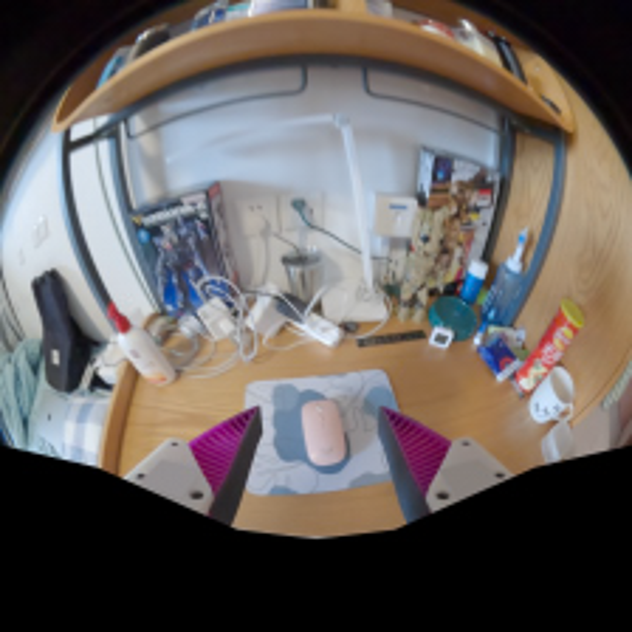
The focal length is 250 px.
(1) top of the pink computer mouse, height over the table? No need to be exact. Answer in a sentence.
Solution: The top of the pink computer mouse is 42 mm above the table.
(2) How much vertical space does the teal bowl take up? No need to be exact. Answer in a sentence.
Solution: As it sits, the teal bowl is 34 mm tall.
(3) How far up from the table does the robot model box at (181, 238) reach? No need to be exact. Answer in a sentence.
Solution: In this pose, the height of the robot model box at (181, 238) is 297 mm.
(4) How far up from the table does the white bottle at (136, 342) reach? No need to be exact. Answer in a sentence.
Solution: The white bottle at (136, 342) stands 156 mm high.
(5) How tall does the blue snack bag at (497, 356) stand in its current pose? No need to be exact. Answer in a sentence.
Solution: As it sits, the blue snack bag at (497, 356) is 29 mm tall.
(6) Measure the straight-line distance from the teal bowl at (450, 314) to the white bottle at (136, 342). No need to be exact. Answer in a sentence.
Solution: The Euclidean distance from the teal bowl at (450, 314) to the white bottle at (136, 342) measures 654 mm.
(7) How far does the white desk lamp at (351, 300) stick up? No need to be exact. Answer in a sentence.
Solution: The white desk lamp at (351, 300) stands 403 mm high.
